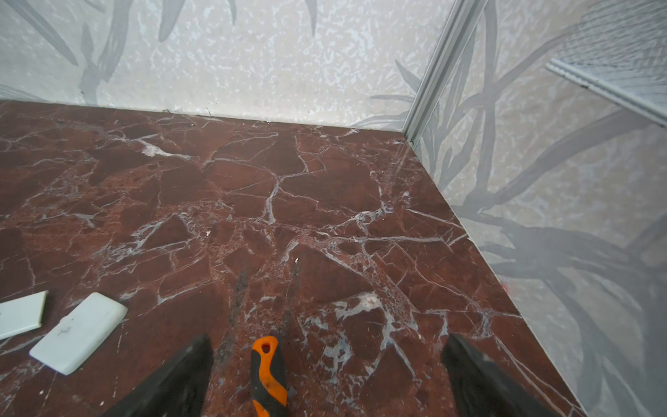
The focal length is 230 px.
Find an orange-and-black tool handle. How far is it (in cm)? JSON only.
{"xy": [267, 367], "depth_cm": 17.1}
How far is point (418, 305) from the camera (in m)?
0.250
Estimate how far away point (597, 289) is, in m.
0.244
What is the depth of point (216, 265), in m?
0.239
